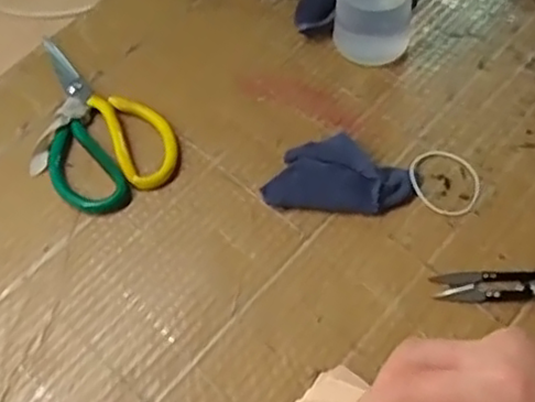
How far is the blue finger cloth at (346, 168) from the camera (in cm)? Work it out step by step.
Endpoints: (263, 185), (412, 197)
True span ≈ 11.4 cm
Span in pixels = √((412 - 263)² + (197 - 185)²) = 149 px
Focal length ≈ 690 px
Distance from the camera = focal length × true span / span in pixels = 690 × 11.4 / 149 = 52.8 cm
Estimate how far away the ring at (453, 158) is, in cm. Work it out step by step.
Endpoints: (410, 182), (480, 182)
True span ≈ 5.3 cm
Span in pixels = 480 - 410 = 70 px
Distance from the camera = focal length × true span / span in pixels = 690 × 5.3 / 70 = 52.2 cm
